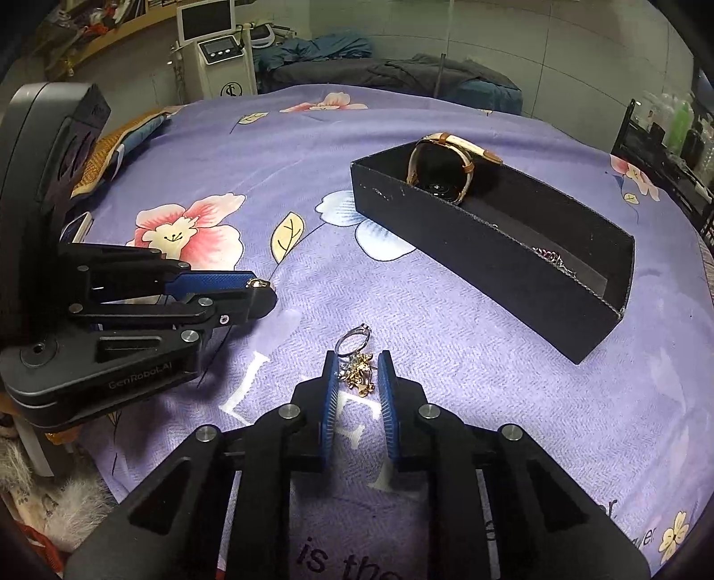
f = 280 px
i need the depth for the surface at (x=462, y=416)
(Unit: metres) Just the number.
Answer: 0.103
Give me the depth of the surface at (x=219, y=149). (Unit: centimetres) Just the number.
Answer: 32.2
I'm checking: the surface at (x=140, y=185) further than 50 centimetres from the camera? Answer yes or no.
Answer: No.
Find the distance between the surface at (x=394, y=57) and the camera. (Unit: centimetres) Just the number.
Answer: 137.0
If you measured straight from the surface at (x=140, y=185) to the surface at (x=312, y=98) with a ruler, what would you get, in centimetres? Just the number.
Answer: 39.9
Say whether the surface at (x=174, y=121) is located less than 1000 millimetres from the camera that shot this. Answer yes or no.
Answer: Yes.
